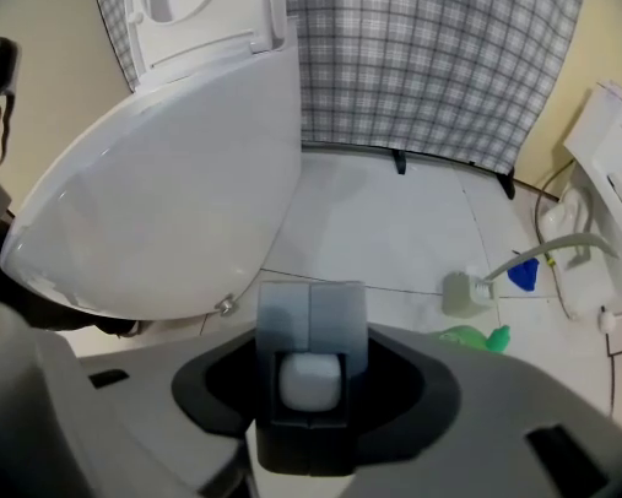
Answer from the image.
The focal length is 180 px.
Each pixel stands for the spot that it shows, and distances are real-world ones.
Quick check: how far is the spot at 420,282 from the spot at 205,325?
Roughly 579mm in a straight line.
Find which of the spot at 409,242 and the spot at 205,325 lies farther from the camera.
Probably the spot at 409,242.
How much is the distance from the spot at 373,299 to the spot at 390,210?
Close to 300mm.
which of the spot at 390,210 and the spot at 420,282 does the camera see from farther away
The spot at 390,210 lies farther out.
